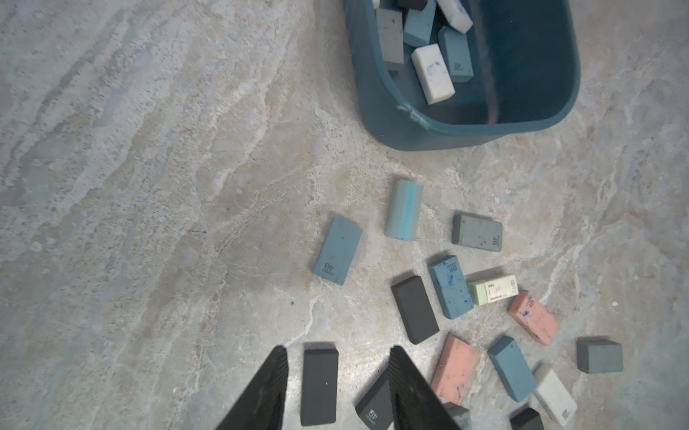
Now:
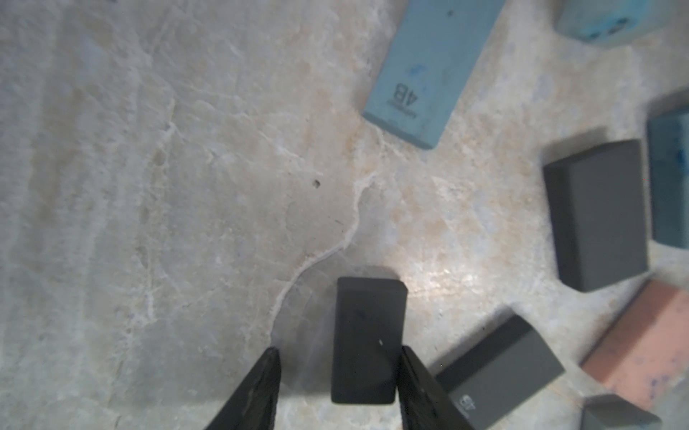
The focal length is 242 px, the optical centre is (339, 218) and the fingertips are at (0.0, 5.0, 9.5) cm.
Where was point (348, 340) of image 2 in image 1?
[309, 384]
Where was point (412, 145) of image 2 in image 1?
[334, 283]
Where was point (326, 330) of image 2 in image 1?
[297, 382]
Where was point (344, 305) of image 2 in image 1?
[307, 364]
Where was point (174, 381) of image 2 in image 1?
out of view
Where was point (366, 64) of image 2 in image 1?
[313, 251]
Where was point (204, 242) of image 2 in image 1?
[233, 338]
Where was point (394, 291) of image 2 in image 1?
[331, 354]
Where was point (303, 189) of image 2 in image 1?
[285, 306]
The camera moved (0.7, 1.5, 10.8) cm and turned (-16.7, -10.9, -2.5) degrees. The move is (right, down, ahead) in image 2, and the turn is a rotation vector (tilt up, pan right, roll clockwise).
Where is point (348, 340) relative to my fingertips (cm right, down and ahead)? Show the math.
In image 1: (309, 384)
Lens distortion: small, but non-square pixels can throw off triangulation
Depth by eye: about 8.5 cm
Right of the camera: about 0.3 cm
Down from the camera: about 4.0 cm
From the fingertips = (right, down, depth) - fingertips = (0.3, 4.0, 8.5) - (0.0, 5.0, 9.5) = (0.3, -1.0, -1.0) cm
Between the fingers? maybe
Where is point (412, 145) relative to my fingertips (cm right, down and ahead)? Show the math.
In image 1: (334, 283)
Lens distortion: small, but non-square pixels can throw off triangulation
Depth by eye: about 8.2 cm
Right of the camera: about 2.5 cm
Down from the camera: about -2.3 cm
From the fingertips = (right, down, depth) - fingertips = (2.5, -2.3, 8.2) - (0.0, 5.0, 9.5) = (2.5, -7.3, -1.3) cm
Between the fingers? no
